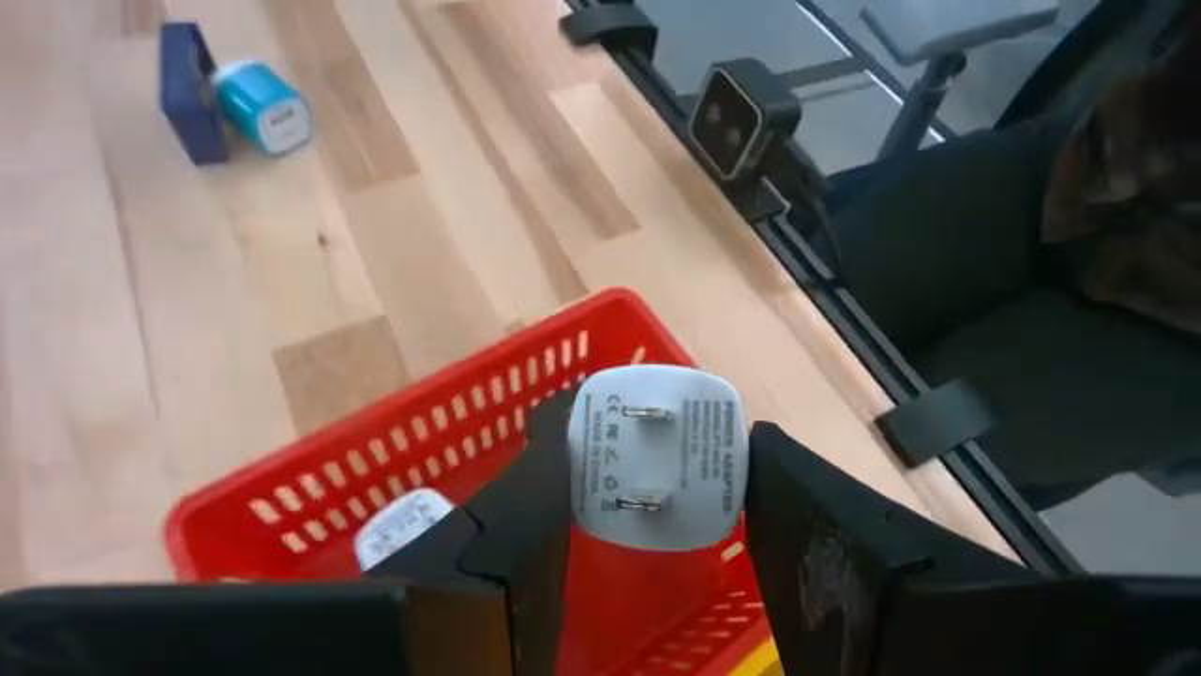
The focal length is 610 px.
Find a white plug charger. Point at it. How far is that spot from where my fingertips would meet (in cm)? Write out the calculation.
Where the fingertips would meet: at (661, 450), depth ~ 11.0 cm
White plug charger: at (657, 429), depth ~ 9.9 cm
Forward = object depth - fingertip depth = 9.9 - 11.0 = -1.1 cm
Right of the fingertips ~ -0.1 cm
Down from the fingertips ~ -0.5 cm
Straight-line distance = sqrt(forward**2 + right**2 + down**2) = sqrt((-1.1)**2 + (-0.1)**2 + (-0.5)**2) = 1.2 cm
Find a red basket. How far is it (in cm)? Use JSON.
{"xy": [665, 609], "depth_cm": 21.2}
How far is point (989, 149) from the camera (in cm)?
71.8
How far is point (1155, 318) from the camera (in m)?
0.587
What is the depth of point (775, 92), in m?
0.289
